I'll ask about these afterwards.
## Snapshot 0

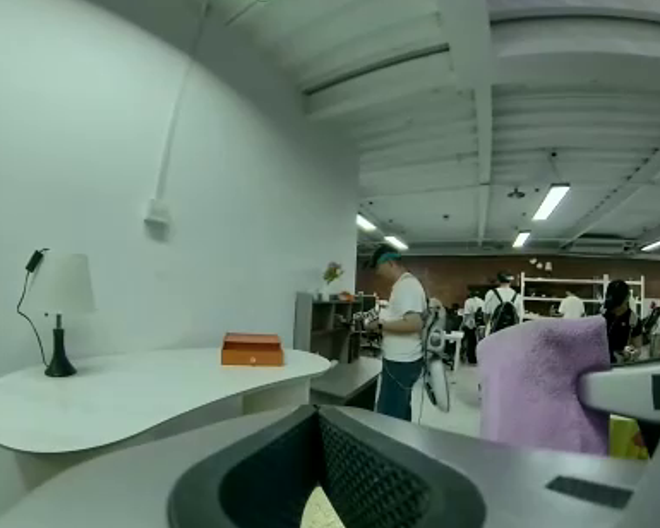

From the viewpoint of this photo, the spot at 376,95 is 1.64 metres away.
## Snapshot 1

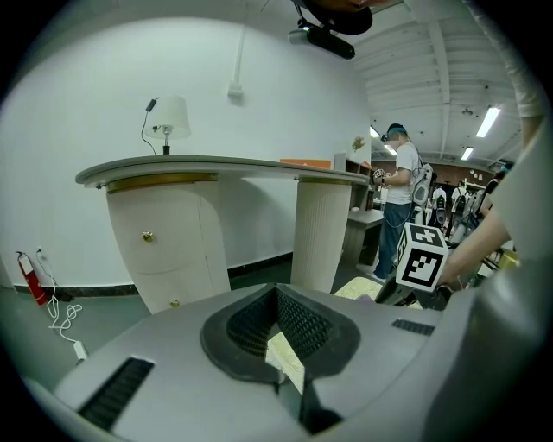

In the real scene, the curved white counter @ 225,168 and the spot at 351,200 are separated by 1.66 metres, point to point.
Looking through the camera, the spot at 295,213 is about 1.10 metres away.
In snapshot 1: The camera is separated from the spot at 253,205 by 0.90 metres.
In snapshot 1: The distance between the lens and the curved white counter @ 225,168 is 0.28 metres.
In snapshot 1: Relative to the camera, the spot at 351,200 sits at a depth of 1.51 metres.
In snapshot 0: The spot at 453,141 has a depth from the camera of 2.35 metres.
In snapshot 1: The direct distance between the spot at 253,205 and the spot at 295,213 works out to 0.38 metres.
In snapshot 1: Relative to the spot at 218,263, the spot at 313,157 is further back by 0.63 metres.
